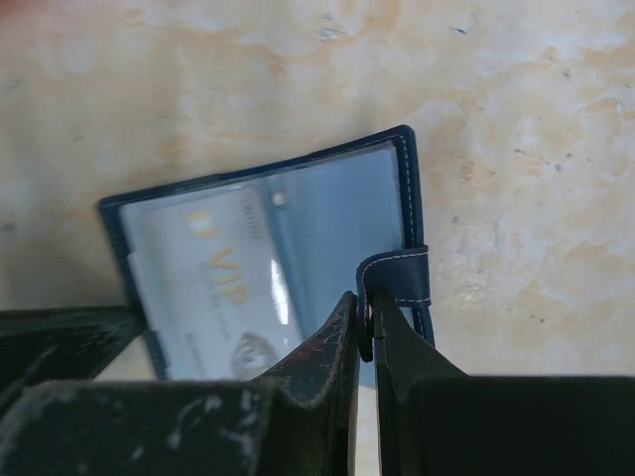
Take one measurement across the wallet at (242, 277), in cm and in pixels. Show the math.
Real span ≈ 14.0 cm
Edges: (130, 305), (423, 233)
Span in pixels = √((423 - 130)² + (305 - 233)²) = 302 px
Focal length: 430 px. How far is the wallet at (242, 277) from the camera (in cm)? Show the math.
Distance = focal length × real span / span in pixels = 430 × 14.0 / 302 = 19.9 cm
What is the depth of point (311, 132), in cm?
19.5
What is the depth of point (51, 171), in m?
0.19
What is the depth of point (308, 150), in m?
0.20
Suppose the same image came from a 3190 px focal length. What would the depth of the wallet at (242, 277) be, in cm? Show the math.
Distance = focal length × real span / span in pixels = 3190 × 14.0 / 302 = 147.9 cm
